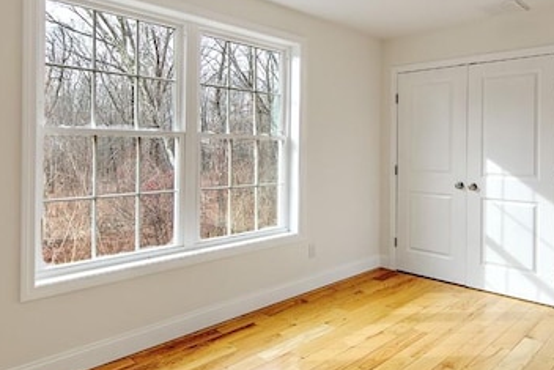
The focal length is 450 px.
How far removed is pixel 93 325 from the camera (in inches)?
109

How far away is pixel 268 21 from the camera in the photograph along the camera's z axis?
346cm

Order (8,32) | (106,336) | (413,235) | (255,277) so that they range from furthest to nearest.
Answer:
(413,235) > (255,277) > (106,336) > (8,32)

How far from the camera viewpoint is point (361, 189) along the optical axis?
4.41m

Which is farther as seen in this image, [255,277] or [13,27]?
[255,277]

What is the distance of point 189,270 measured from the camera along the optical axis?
316cm

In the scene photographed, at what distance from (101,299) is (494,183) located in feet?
10.1

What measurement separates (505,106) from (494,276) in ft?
4.85

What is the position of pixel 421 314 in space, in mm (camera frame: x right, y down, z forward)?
(1101, 968, 3360)

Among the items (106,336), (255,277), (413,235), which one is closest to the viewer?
(106,336)

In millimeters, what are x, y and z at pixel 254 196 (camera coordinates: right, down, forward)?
(-161, 77, 3652)

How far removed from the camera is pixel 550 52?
10.6 feet

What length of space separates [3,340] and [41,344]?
179 mm

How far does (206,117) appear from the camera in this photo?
3.29 meters

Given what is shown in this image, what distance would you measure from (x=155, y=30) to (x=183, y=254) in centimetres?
149

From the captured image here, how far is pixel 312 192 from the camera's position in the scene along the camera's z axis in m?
3.94

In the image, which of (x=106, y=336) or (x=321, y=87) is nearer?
(x=106, y=336)

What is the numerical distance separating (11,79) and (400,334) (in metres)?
2.72

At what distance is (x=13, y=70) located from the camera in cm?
240

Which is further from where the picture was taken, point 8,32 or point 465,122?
point 465,122

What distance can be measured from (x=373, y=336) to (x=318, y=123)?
1818 mm

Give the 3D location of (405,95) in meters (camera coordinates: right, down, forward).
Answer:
(1.30, -0.90, 4.29)

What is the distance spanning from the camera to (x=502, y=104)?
3549 millimetres
